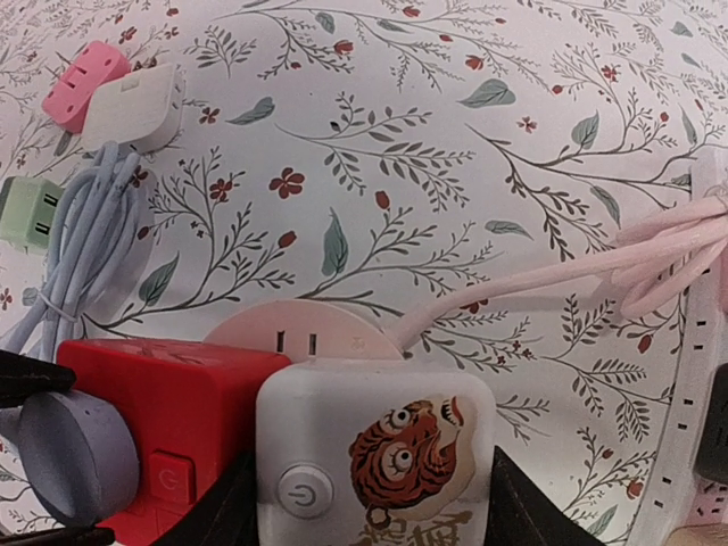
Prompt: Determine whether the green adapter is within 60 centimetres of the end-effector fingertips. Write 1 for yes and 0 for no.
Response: 1

